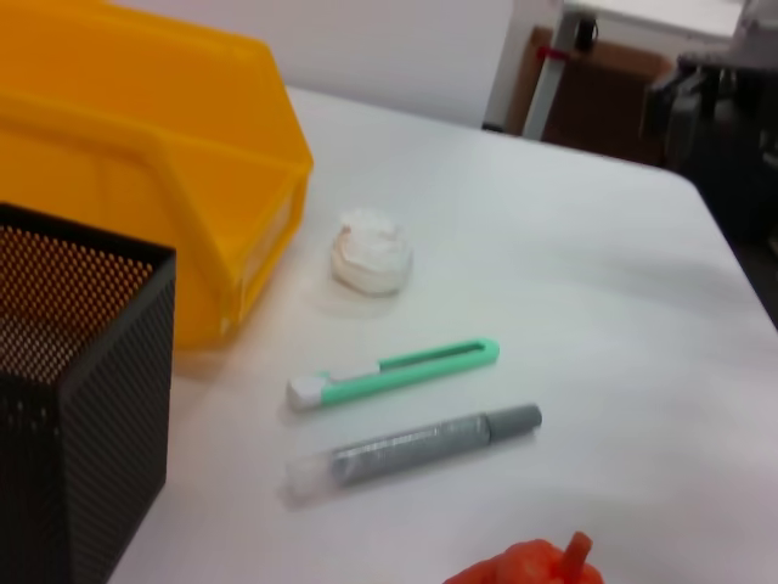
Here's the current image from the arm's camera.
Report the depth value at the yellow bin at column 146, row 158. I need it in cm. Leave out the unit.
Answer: 29.6
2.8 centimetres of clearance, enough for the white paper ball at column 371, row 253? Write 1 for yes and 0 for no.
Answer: 0
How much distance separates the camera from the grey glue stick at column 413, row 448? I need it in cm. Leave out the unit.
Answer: 32.9
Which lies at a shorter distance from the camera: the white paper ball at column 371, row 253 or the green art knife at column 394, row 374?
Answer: green art knife
